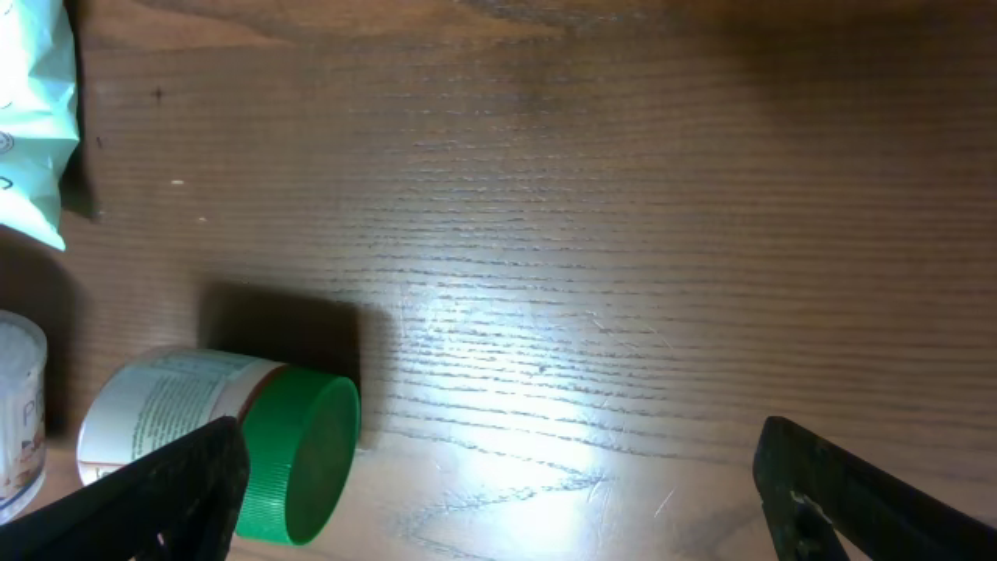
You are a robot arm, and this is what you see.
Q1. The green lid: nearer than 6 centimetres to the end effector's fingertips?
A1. no

